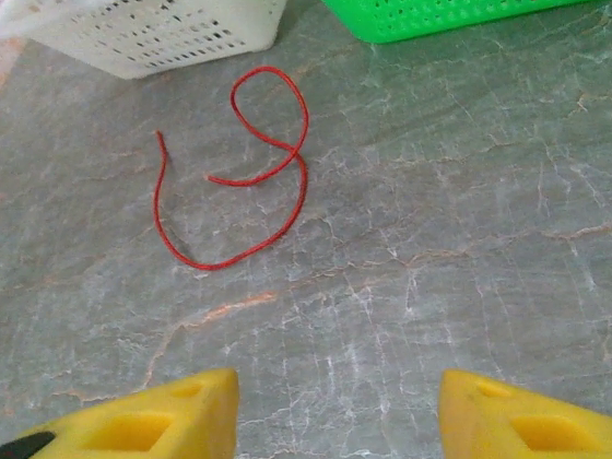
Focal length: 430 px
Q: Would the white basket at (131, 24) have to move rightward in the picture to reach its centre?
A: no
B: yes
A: B: yes
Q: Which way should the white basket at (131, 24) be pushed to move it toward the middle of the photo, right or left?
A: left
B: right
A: B: right
